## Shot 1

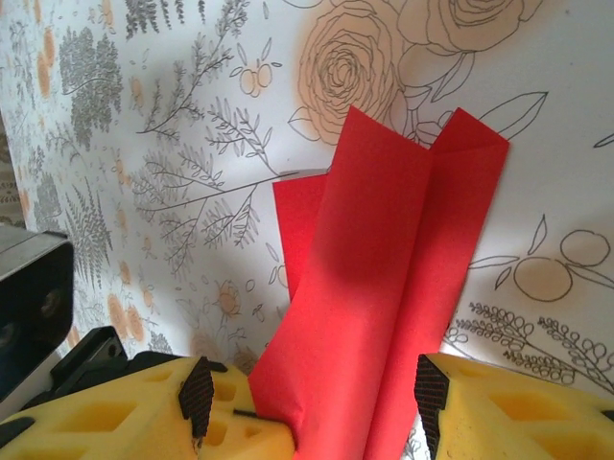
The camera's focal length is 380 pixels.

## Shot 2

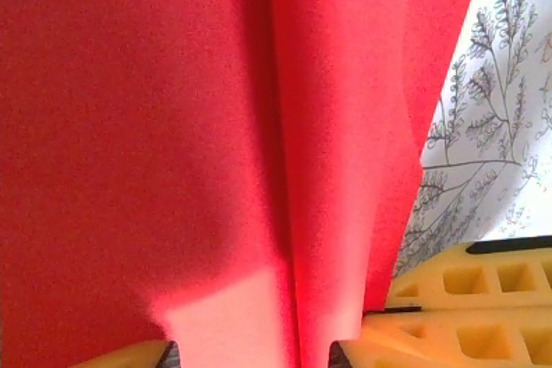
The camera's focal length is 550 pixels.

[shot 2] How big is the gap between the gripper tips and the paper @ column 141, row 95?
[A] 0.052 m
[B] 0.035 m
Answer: [A]
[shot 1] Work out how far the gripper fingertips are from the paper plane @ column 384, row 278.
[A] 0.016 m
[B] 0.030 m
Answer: [B]
